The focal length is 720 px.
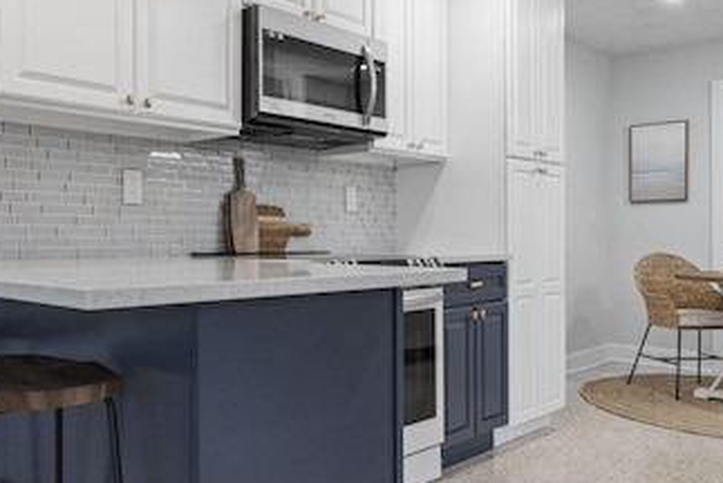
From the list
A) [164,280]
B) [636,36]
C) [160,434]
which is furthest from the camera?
[636,36]

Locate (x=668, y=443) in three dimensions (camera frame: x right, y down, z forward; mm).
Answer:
(1488, 1003, 3842)

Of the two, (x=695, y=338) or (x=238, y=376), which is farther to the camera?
(x=695, y=338)

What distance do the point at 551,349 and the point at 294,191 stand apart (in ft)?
5.39

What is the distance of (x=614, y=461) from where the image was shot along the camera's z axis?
3.50m

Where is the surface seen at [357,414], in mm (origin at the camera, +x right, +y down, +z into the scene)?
(-17, 394, 1655)

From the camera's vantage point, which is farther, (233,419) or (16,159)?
(16,159)

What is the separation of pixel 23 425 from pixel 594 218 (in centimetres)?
518

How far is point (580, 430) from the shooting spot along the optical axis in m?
4.03

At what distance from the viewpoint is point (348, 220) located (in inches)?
146

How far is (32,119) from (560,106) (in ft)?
9.44

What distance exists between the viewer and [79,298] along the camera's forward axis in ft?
3.12

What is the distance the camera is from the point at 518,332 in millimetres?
3699

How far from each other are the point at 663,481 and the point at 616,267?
319 centimetres

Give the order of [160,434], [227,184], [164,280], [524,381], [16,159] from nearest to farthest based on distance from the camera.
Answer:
[164,280] < [160,434] < [16,159] < [227,184] < [524,381]

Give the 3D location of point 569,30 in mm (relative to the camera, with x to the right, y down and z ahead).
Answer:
(1473, -1538, 5495)

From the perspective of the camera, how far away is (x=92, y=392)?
1.26m

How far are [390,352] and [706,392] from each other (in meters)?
3.72

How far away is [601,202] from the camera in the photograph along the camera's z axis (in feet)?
20.4

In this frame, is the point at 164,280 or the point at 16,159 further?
the point at 16,159

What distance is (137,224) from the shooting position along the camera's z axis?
8.81ft

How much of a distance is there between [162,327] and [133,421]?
23 cm

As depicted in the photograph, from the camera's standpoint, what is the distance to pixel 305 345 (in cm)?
151
